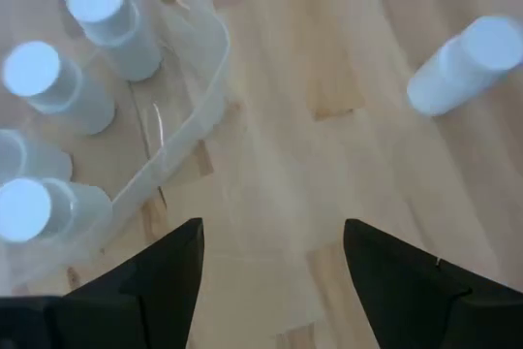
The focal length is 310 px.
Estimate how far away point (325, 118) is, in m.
0.26
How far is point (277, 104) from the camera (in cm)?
26.4
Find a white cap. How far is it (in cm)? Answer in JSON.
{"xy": [38, 74], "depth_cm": 19.1}
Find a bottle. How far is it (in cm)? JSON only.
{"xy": [481, 53], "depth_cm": 19.2}
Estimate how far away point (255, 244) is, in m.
0.25
